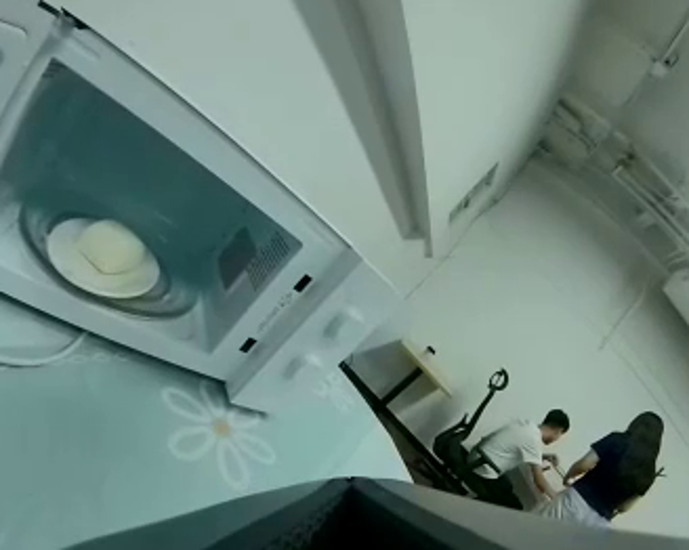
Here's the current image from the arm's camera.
what is distance of pixel column 400, row 82 to the camera
A) 95.5 cm
B) 64.6 cm
A
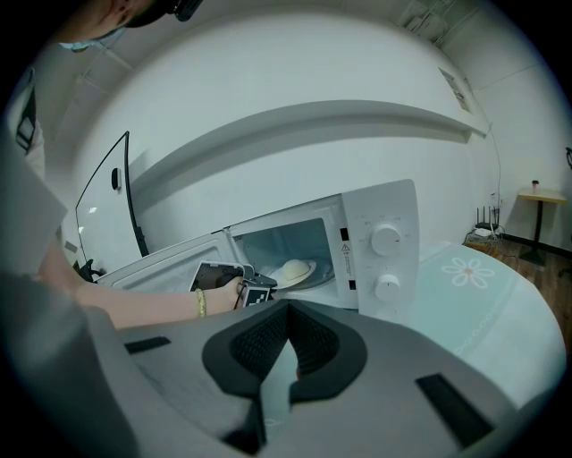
what is distance of pixel column 246, row 156 to the camera
A) 17.3 cm
B) 34.9 cm
C) 70.3 cm
C
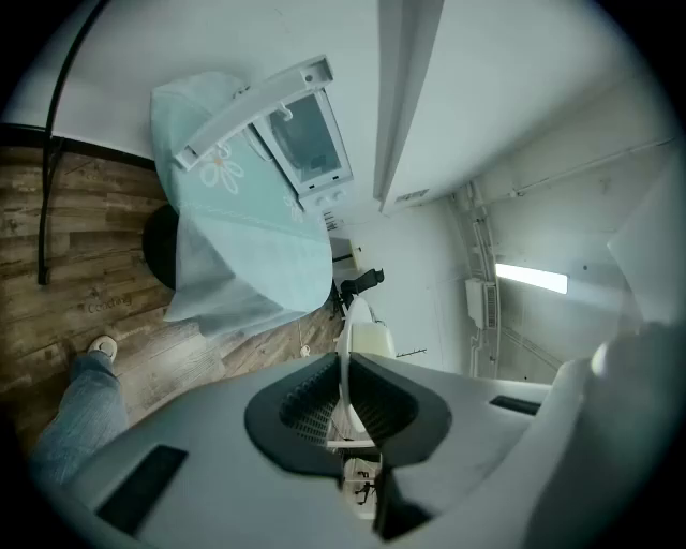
what is distance of pixel column 432, row 205 to the camera
A) 712.0 cm
B) 469.0 cm
C) 1080.8 cm
D) 308.9 cm
D
